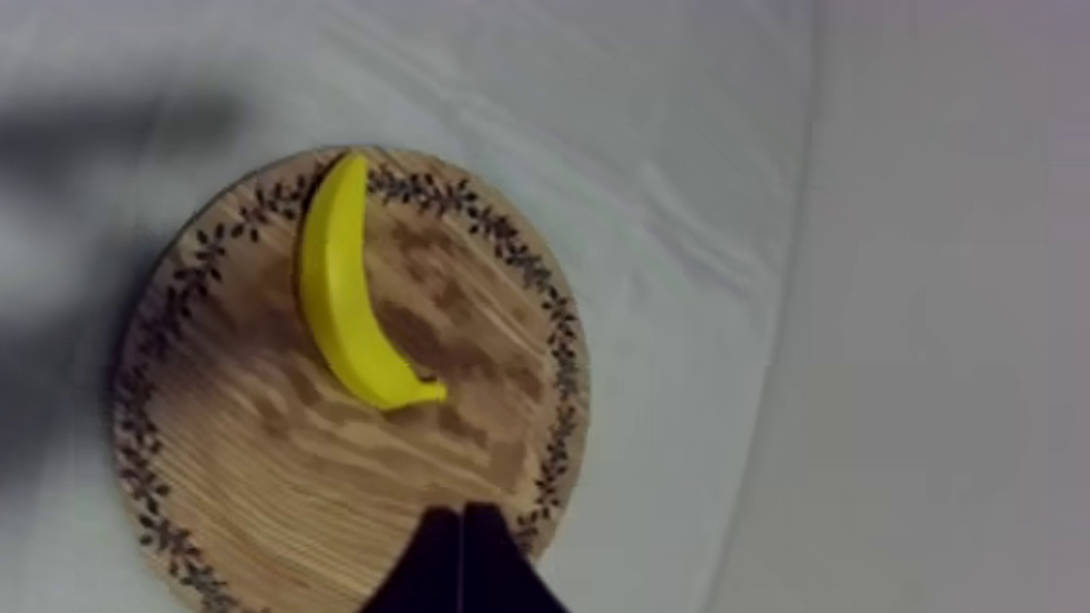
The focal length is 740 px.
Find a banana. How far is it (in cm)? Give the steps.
Pixel: (369, 366)
Edge pixels: (317, 189), (395, 408)
Size in pixels = √((395 − 317)² + (408 − 189)²) = 232 px
True size ≈ 12.1 cm
Depth = focal length × true size ÷ size in pixels = 740 × 12.1 ÷ 232 = 38.6 cm
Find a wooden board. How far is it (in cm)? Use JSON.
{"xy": [280, 480], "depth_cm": 38.2}
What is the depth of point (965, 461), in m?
0.495
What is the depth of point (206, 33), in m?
0.338
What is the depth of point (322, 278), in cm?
35.6
